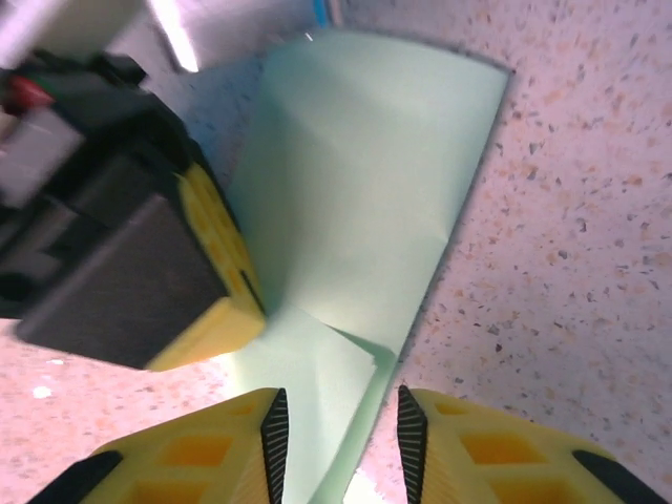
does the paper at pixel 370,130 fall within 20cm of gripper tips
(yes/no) yes
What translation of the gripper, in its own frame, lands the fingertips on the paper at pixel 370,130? right: 1.0cm; up: 4.6cm; forward: 9.2cm
